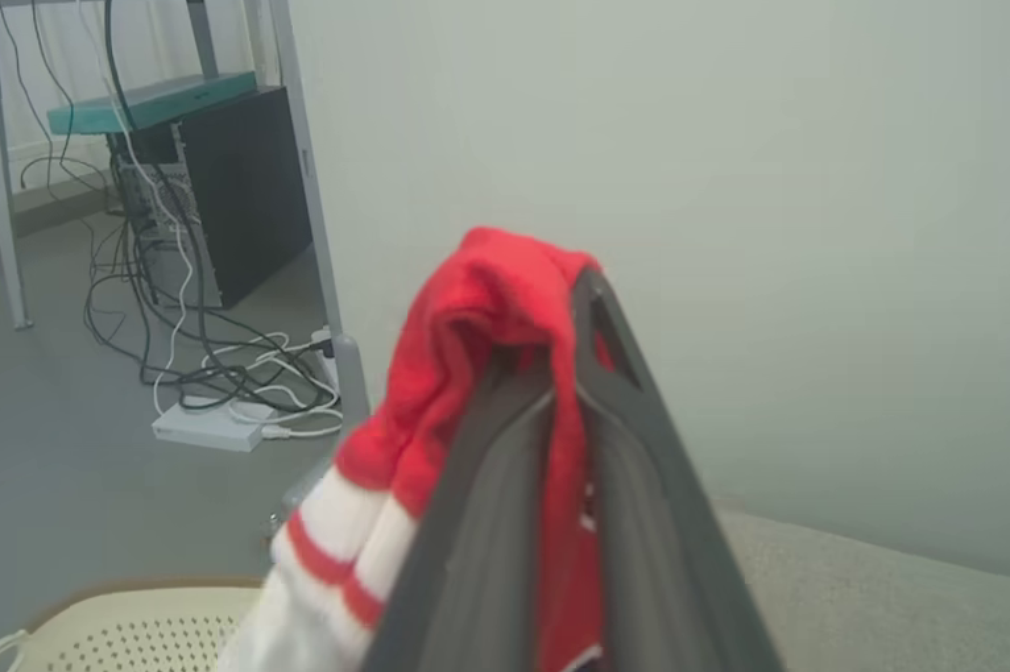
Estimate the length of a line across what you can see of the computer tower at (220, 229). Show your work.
Actual span ≈ 41.3 cm
Opposite edges: (195, 111), (236, 302)
Span in pixels = √((236 - 195)² + (302 - 111)²) = 195 px
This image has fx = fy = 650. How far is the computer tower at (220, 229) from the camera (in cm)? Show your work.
Distance = focal length · actual span / span in pixels = 650 · 41.3 / 195 = 137.7 cm
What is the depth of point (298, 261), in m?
1.634
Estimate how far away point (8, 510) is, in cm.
89.2
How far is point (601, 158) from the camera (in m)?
0.639
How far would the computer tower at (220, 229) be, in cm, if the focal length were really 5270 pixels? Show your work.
Distance = focal length · actual span / span in pixels = 5270 · 41.3 / 195 = 1116.2 cm
